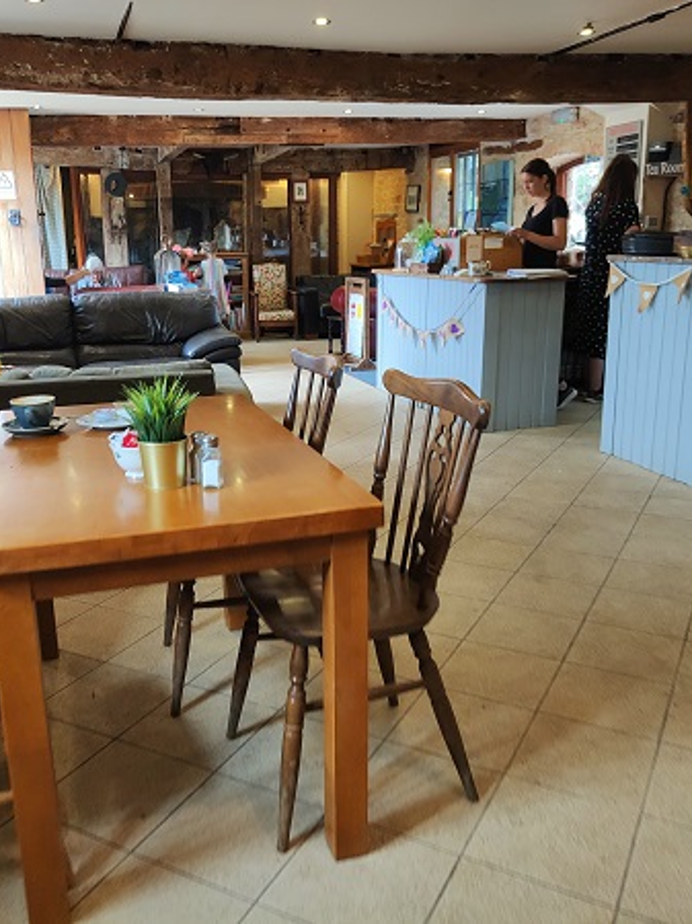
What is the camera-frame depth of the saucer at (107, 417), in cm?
225.6
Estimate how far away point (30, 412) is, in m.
2.152
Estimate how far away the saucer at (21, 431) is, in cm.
216.2
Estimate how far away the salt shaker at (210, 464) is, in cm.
159.8
